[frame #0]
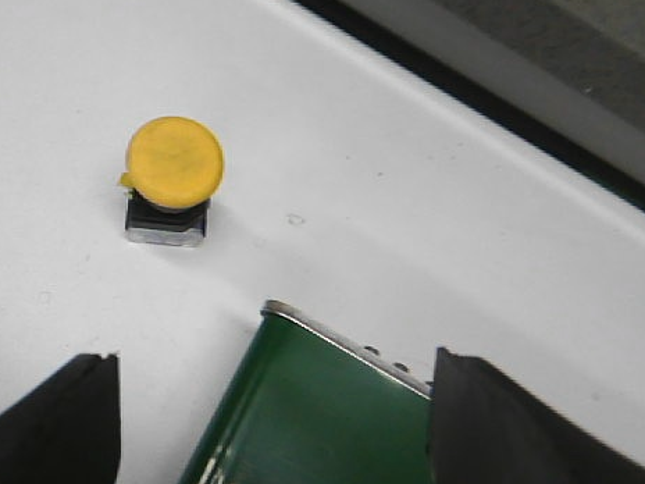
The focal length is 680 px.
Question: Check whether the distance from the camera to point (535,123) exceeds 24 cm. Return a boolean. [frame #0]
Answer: true

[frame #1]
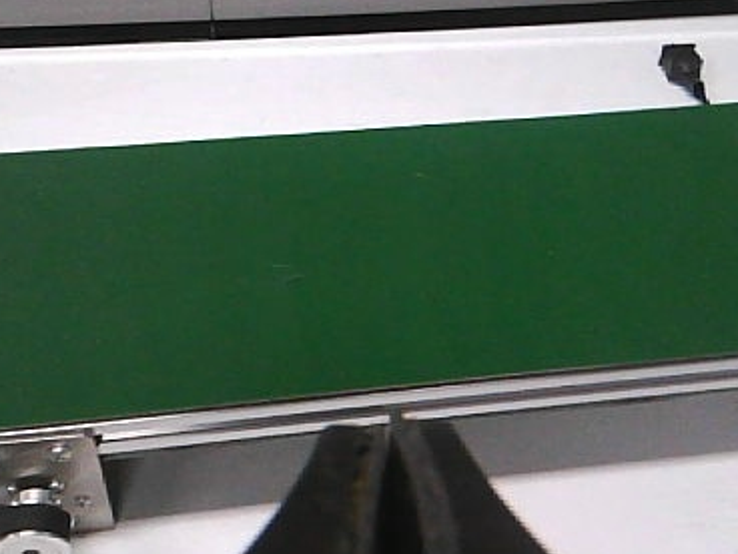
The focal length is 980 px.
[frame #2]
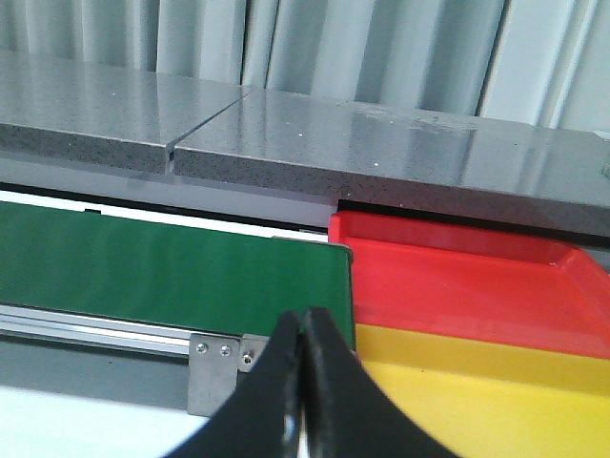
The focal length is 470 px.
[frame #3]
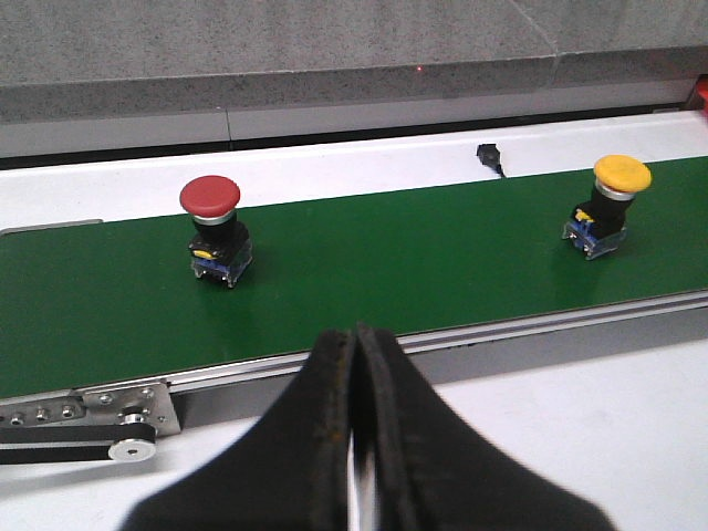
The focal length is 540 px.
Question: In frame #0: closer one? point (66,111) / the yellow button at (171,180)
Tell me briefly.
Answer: Going with the yellow button at (171,180).

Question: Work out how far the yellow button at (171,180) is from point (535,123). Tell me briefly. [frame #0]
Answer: Approximately 23.6 cm.

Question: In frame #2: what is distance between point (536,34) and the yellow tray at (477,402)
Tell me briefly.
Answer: Approximately 100.4 cm.

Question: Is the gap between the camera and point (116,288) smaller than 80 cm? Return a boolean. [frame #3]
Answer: true

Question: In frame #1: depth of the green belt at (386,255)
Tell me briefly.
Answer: Roughly 41.0 cm from the viewpoint.

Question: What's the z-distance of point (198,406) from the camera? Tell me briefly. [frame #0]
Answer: It's roughly 30.7 cm from the lens.

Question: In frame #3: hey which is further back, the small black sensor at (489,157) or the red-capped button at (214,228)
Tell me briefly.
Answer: It's the small black sensor.

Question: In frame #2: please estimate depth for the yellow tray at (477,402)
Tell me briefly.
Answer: It's 37.2 cm away.

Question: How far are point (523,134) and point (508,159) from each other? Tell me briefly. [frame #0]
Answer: Estimated: 2.0 cm.

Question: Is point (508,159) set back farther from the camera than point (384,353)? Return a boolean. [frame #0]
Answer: true

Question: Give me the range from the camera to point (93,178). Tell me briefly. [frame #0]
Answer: It's about 32.6 cm away.

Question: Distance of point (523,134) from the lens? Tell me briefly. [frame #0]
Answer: I'd estimate 40.5 cm.

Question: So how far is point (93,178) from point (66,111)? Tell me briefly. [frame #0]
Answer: 3.8 cm or so.

